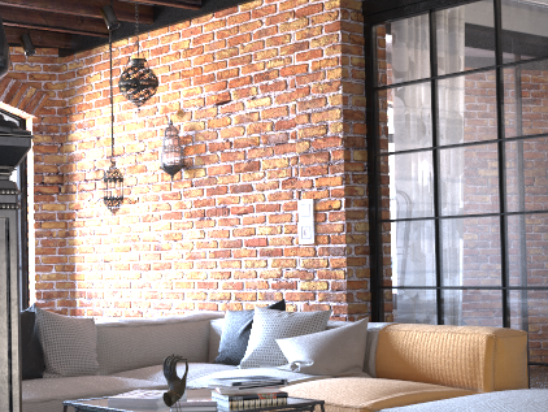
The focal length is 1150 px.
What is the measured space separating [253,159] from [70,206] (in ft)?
6.89

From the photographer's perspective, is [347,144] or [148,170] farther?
[148,170]

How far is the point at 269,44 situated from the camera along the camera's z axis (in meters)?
7.00

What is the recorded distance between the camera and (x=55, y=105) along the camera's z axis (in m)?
8.71

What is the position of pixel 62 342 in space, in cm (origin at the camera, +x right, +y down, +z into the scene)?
(-109, 71, 588)

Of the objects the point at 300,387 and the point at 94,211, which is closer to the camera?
the point at 300,387

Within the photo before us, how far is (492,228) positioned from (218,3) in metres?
2.38

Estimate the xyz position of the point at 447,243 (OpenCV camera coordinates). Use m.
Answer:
(0.92, 0.20, 6.23)

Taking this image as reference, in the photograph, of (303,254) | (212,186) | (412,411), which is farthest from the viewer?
(212,186)

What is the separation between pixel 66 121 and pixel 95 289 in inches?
51.9

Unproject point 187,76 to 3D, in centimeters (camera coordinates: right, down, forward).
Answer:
(-57, -85, 758)

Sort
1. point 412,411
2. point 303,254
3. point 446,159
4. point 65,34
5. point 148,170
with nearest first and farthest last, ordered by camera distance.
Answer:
1. point 412,411
2. point 446,159
3. point 303,254
4. point 148,170
5. point 65,34

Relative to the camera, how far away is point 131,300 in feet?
26.3

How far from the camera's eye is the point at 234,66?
7.24 m

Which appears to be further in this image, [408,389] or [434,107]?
[434,107]

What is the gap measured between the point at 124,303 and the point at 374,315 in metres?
2.21

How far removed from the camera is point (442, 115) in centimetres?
627

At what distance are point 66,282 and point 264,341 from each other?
2.97 meters

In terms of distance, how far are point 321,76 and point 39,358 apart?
2.27m

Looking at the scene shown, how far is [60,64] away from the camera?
874cm

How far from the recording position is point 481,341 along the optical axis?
5378mm

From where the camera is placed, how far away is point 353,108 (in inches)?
260

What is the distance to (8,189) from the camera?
2.52m
